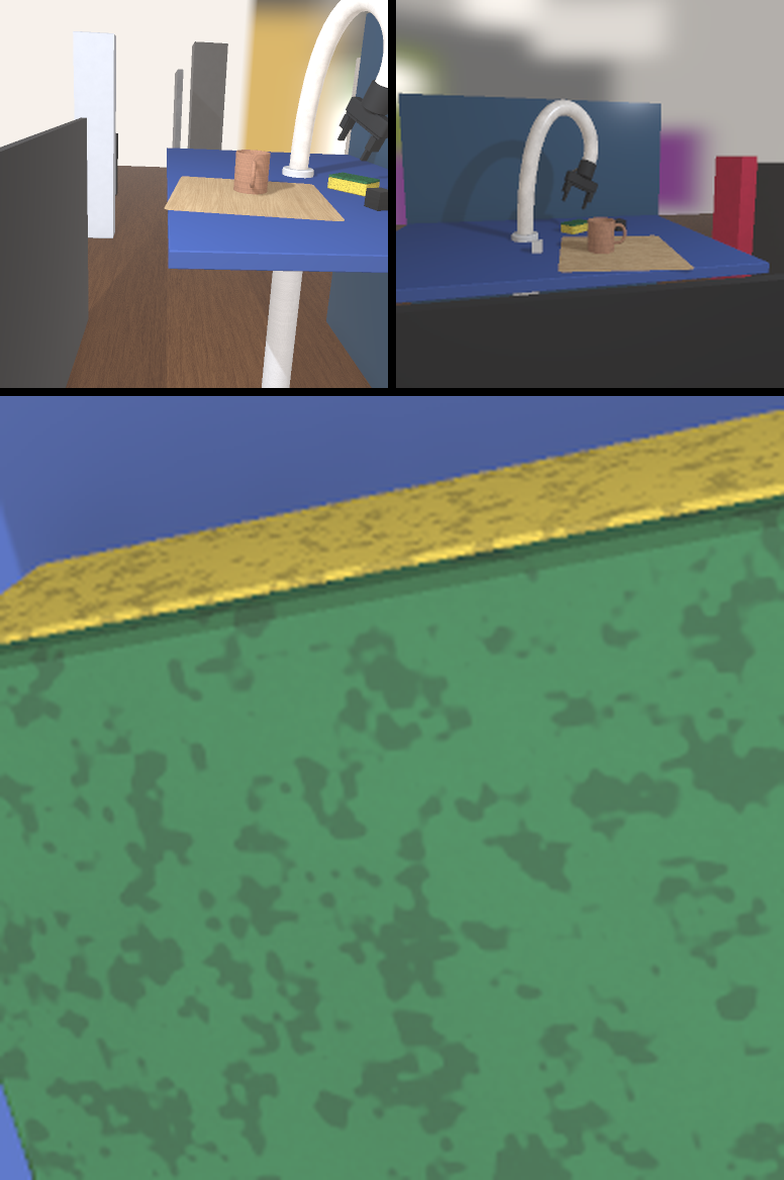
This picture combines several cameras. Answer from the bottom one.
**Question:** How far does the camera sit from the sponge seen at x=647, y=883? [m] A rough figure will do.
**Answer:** 0.17

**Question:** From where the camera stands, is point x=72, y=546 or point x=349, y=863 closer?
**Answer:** point x=349, y=863

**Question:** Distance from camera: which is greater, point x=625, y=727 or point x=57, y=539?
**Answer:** point x=57, y=539

